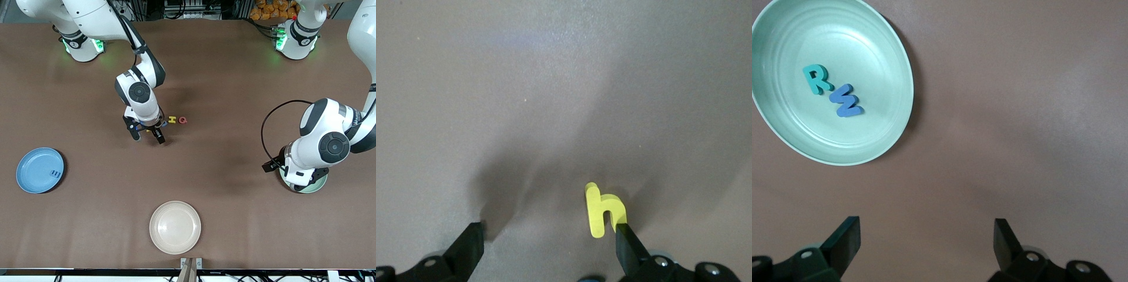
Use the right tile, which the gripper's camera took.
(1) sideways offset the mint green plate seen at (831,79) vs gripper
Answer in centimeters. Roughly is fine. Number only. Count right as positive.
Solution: -13
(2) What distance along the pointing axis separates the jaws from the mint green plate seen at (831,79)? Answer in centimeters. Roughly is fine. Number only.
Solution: 13
